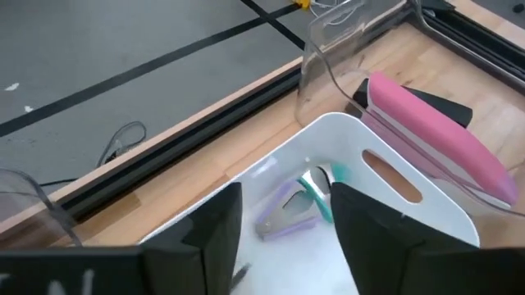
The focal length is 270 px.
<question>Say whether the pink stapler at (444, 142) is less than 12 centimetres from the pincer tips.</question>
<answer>no</answer>
